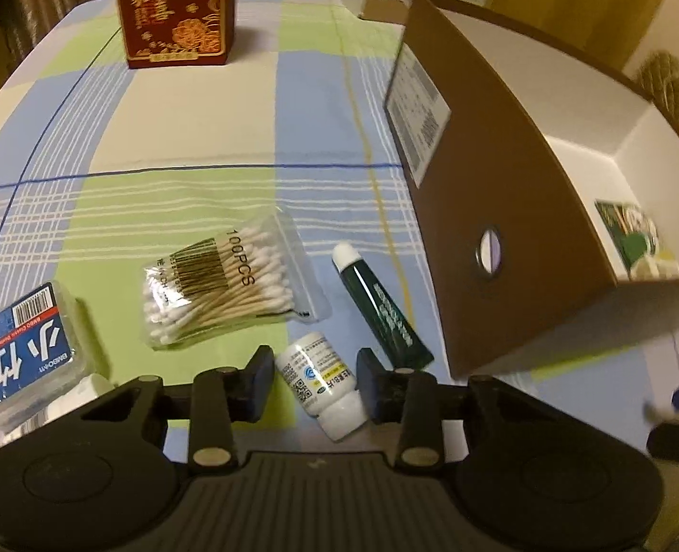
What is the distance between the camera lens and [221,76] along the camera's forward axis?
283 millimetres

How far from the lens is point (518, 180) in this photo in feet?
0.421

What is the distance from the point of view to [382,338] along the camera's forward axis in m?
0.187

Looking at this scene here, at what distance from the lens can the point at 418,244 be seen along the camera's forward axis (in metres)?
0.229

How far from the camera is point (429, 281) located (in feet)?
0.709

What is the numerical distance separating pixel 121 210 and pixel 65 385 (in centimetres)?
12.4

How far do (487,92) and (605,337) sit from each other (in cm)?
14.1

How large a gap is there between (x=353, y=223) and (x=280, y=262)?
60 millimetres

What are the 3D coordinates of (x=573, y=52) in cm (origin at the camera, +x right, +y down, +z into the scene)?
(22.8, -20.9, 23.3)

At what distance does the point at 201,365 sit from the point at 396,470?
0.441ft

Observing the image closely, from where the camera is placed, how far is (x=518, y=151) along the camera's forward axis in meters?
0.125

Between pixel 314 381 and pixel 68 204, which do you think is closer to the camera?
pixel 314 381

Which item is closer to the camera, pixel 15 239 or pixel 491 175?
pixel 491 175

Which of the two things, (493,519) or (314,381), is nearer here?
(493,519)

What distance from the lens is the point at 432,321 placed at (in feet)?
0.666

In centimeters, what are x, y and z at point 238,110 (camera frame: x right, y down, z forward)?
(-8.2, -13.7, 26.2)

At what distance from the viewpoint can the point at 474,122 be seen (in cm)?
15.5

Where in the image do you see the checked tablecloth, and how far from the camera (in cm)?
[191, 122], 24.8 cm
